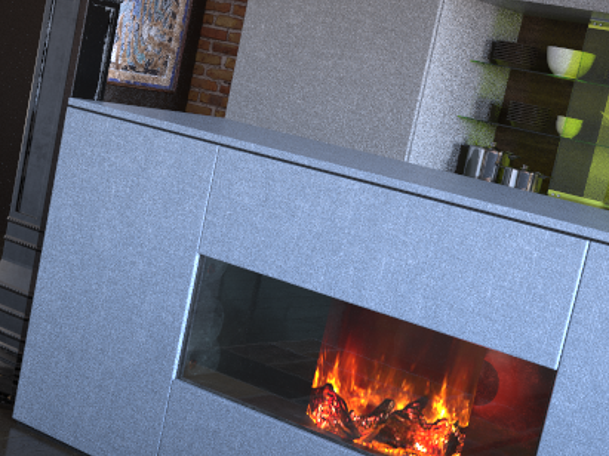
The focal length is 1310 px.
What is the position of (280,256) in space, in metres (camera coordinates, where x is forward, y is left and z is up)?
(2.82, 0.05, -0.06)

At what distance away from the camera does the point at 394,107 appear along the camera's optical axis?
534 centimetres

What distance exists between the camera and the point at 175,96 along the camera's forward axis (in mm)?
6766

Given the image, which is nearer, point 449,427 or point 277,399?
point 449,427

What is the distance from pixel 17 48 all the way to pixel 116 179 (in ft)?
10.2

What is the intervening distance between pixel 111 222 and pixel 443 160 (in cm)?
268

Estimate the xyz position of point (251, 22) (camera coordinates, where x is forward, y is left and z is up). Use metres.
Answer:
(5.75, 0.23, 0.89)

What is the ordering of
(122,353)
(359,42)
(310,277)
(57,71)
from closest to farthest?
(310,277) → (122,353) → (57,71) → (359,42)

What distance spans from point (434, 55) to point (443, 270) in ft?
9.19

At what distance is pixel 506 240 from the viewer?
2531 millimetres

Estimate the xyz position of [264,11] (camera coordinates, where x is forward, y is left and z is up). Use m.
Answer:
(5.71, 0.18, 0.93)

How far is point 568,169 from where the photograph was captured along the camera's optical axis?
5283 mm

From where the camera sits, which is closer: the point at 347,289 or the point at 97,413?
the point at 347,289

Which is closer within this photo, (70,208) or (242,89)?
(70,208)

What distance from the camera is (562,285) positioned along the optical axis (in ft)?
8.09

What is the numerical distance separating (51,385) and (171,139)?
704 millimetres

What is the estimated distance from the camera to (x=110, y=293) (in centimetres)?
310

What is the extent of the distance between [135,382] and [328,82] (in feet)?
8.86

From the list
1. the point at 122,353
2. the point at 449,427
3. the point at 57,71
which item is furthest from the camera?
the point at 57,71

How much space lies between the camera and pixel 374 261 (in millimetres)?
2690

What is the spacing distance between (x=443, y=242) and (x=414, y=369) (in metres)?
0.27

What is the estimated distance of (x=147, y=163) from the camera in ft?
9.97

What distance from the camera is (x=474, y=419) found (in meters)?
2.58
